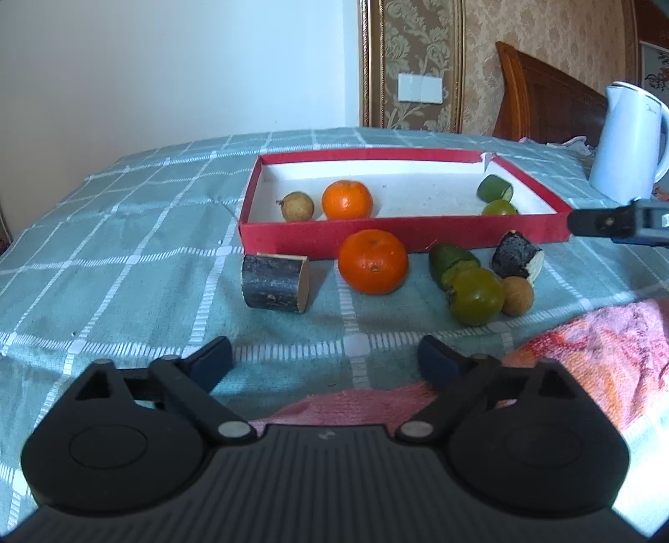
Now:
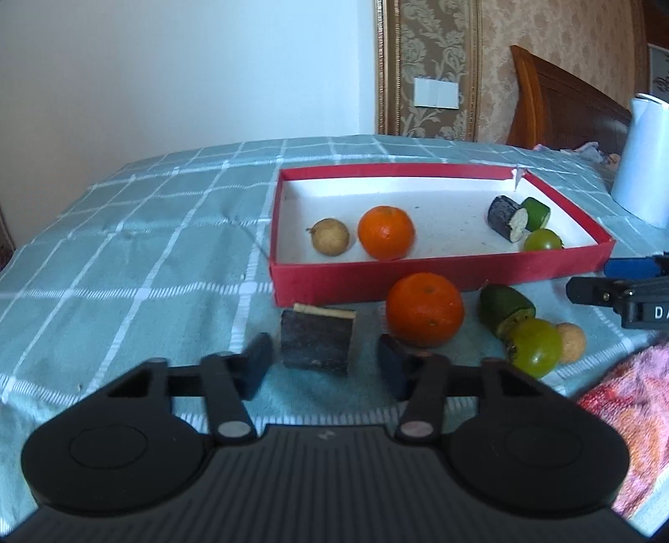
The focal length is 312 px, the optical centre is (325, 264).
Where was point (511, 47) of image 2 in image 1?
[496, 43]
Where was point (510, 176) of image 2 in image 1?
[479, 159]
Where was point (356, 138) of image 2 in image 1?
[338, 130]
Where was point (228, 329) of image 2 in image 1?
[203, 282]
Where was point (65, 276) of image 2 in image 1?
[64, 251]
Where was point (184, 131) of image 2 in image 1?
[176, 127]
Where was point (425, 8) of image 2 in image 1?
[409, 6]
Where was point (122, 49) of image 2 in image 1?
[117, 49]
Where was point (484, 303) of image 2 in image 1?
[431, 258]
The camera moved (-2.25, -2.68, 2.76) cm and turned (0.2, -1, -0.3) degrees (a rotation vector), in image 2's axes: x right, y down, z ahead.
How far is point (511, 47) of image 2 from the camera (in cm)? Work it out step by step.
Same point in image 1: (496, 43)
Lens distortion: too large to triangulate
Depth ≈ 81.4 cm
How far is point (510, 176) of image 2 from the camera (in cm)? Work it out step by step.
Same point in image 1: (479, 159)
Lens distortion: too large to triangulate
Depth ≈ 34.9 cm
